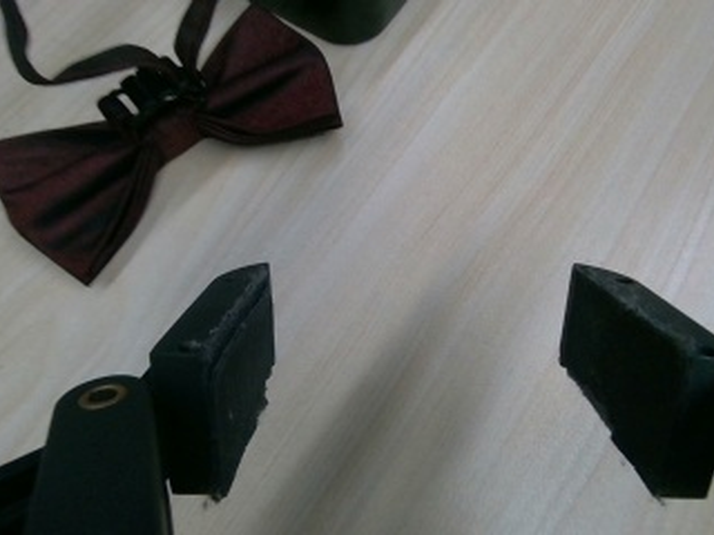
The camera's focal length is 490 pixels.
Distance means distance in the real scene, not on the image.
As the crow flies, point (545, 299) to point (50, 224) is 16.8 centimeters.
The range from the camera to point (454, 63) is 19.2 centimeters.
Between point (666, 41) and point (652, 333), the object deeper in the scene is point (666, 41).
Point (545, 299) has a depth from the camera of 16.2 centimeters.
